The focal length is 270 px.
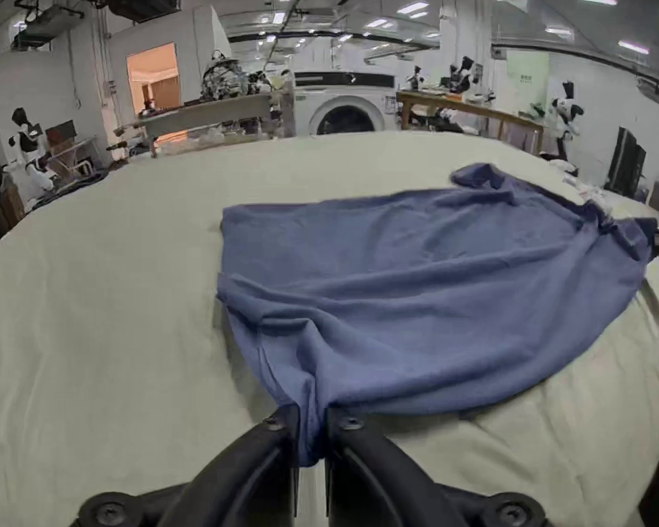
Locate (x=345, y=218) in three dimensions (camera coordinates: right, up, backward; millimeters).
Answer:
(20, 55, -332)

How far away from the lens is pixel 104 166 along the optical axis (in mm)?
3878

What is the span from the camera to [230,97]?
1288mm

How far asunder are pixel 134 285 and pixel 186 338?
0.11m

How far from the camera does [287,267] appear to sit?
9.97 inches

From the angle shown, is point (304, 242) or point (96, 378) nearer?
point (96, 378)

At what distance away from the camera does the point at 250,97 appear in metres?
1.23

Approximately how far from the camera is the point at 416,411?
127mm

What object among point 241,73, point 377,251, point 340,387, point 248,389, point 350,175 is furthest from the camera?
point 241,73

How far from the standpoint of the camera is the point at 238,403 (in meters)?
0.15

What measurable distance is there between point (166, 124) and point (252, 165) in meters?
1.09

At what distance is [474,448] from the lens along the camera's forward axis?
13.1cm

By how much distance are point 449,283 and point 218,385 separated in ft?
0.70

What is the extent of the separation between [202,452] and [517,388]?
202mm

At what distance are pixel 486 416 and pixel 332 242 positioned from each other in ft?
0.72

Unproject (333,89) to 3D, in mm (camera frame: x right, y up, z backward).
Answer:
(36, 925, -1249)

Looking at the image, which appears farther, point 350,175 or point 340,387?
point 350,175

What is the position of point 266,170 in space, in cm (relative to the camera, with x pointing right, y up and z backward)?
(-12.6, 19.3, -52.4)

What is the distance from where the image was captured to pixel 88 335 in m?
0.17

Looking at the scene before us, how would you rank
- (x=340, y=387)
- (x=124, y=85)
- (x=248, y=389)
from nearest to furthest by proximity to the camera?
(x=340, y=387) < (x=248, y=389) < (x=124, y=85)

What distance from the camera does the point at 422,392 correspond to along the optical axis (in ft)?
0.43

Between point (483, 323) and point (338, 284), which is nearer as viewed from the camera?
point (483, 323)

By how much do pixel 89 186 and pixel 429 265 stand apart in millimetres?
914
